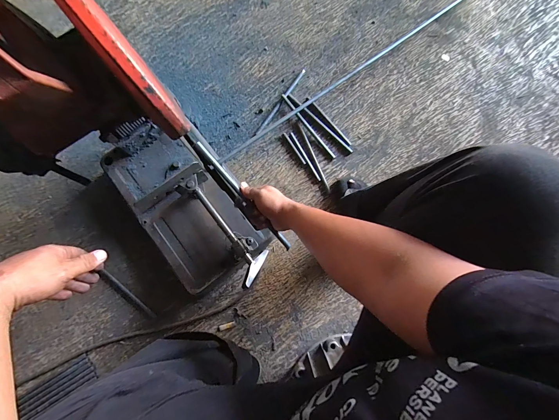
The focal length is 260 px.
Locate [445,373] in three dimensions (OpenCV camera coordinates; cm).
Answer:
(11.1, 10.9, 17.6)

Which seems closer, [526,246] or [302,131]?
[526,246]

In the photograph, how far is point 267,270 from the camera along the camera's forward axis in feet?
2.287

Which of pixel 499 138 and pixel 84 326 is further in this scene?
pixel 499 138

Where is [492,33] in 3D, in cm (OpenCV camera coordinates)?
(66.0, -54.6, 81.9)

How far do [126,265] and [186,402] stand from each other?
1.590ft

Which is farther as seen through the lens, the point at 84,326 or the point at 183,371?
the point at 84,326

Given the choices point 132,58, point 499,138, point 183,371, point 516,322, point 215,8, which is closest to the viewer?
point 516,322

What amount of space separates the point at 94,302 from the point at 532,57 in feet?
4.706

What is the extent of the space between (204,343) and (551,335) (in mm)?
541

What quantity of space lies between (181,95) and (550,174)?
83.5cm

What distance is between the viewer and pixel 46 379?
2.094 ft

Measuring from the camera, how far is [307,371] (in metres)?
0.599

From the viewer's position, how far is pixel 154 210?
2.121 feet

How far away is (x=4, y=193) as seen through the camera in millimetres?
731

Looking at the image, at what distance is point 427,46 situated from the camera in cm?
81.5

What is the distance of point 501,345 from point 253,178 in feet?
2.113

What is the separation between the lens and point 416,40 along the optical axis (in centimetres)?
82.0

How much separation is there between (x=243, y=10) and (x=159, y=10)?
0.890 feet

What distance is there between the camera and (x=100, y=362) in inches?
25.46

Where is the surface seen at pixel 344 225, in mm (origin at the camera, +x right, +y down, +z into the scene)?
(88, 21, 359)

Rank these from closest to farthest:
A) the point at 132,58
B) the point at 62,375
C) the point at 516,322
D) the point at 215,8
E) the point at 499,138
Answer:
the point at 516,322, the point at 132,58, the point at 62,375, the point at 499,138, the point at 215,8

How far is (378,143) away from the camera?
0.763 meters
